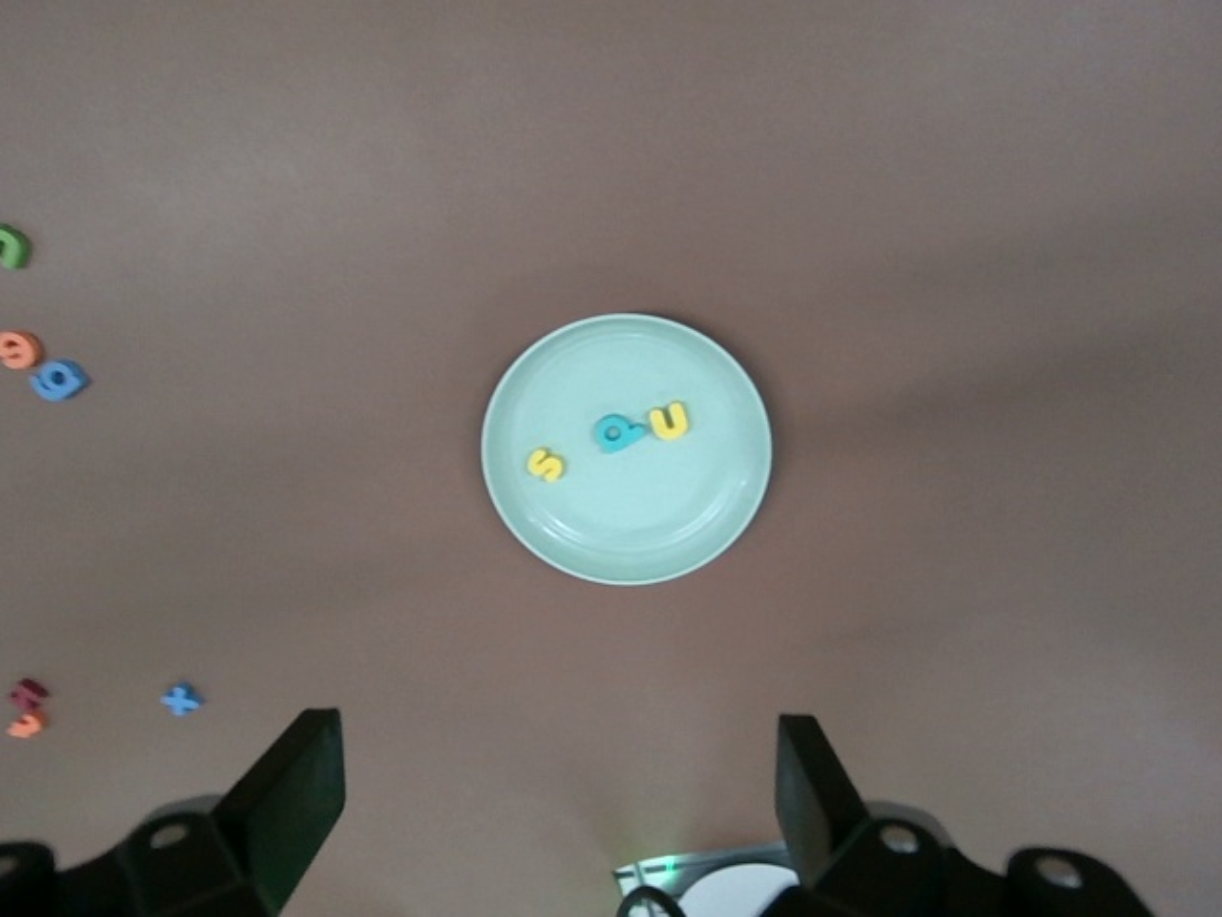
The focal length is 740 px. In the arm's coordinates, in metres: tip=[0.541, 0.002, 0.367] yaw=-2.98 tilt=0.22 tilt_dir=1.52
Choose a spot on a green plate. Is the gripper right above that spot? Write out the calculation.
Green plate: pixel (632, 533)
Where the gripper would land: (619, 375)
Gap right in the picture: about 0.009 m
Gap up in the picture: about -0.120 m
Picture right, in the arm's axes = (cos(yaw), sin(yaw)) = (cos(-2.98), sin(-2.98)) = (-0.987, -0.161)
Picture up, in the arm's axes = (-sin(yaw), cos(yaw)) = (0.161, -0.987)
Move = gap right * picture right + gap up * picture up = 0.009 * (-0.987, -0.161) + (-0.120) * (0.161, -0.987) = (-0.028, 0.117) m
New position = tip + move = (0.541, 0.002) + (-0.028, 0.117) = (0.513, 0.119) m
Length of the move = sqrt((-0.028)^2 + 0.117^2) = 0.120 m
Lined up (within 0.02 m)? 0.120 >= 0.02, so no
